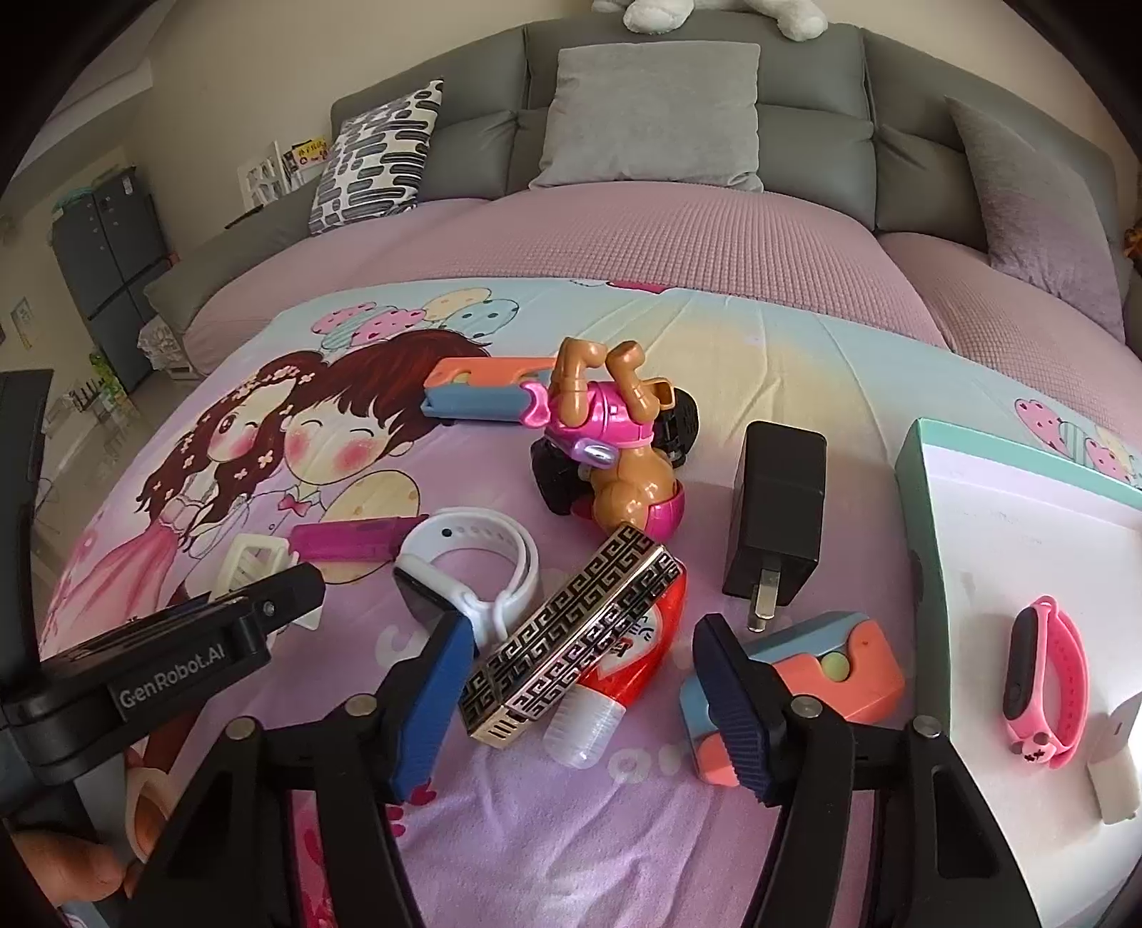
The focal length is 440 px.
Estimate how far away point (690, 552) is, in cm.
16.1
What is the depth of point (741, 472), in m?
0.144
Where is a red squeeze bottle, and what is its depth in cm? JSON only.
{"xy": [636, 664], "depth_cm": 12.5}
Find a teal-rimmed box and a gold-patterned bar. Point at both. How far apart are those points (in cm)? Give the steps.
Teal-rimmed box: at (921, 515), depth ≈ 12.9 cm
Gold-patterned bar: at (572, 636), depth ≈ 11.7 cm
Difference across the image ≈ 13.5 cm
Depth difference = 12.9 − 11.7 = 1.2 cm
Total distance = √(difference across the image² + depth difference²) = √(13.5² + 1.2²) = 13.6 cm
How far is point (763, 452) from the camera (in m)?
0.136
